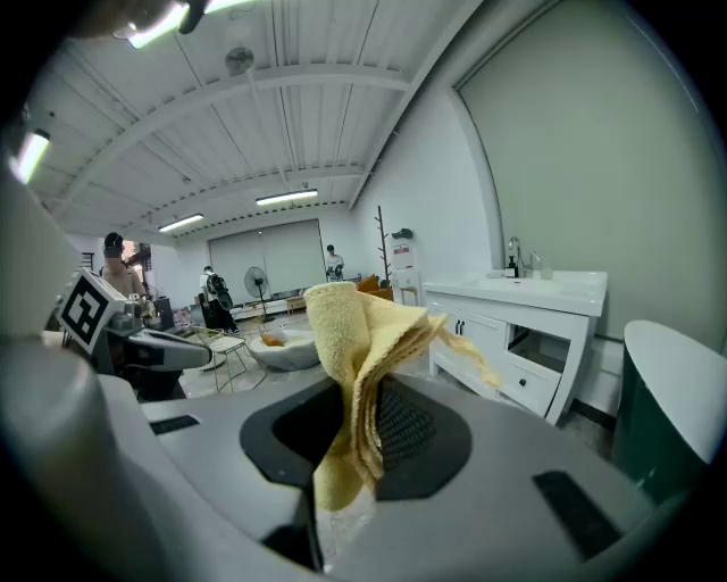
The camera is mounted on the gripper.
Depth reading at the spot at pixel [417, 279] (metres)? 2.18 metres, roughly.
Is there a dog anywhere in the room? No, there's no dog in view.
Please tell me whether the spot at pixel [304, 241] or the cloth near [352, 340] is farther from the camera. The spot at pixel [304, 241] lies farther out.
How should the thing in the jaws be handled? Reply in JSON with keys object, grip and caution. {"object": "yellow towel", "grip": "keep the jaws closed on the bunched folds with light, steady force", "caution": "it's soft and floppy, so move slowly and keep the loose ends from snagging"}
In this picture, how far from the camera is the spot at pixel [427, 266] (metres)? It's roughly 1.98 metres from the lens.
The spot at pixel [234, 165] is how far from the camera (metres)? Maybe 2.03 metres.
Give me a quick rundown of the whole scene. A gripper is holding a folded yellow towel in a large white room with a beamed ceiling and strip lights. On the right there's a white sink vanity with a faucet and a dark green, white-topped container beside it. People, a standing fan, a wire-frame chair and a coat rack are further back.
